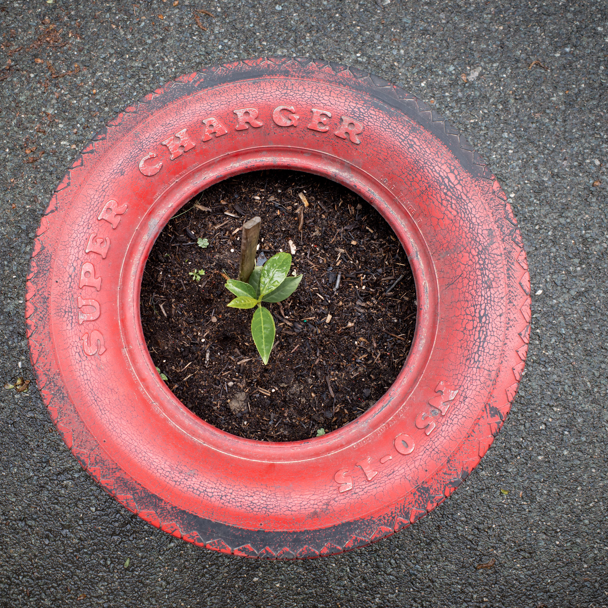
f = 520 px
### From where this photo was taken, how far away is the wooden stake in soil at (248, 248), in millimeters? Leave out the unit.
724

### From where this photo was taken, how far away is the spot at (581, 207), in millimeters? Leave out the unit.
942

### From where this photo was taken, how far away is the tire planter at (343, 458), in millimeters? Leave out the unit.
731

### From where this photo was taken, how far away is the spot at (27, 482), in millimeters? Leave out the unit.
934

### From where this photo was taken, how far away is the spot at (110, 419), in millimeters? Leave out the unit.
724

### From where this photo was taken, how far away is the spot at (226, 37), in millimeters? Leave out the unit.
940

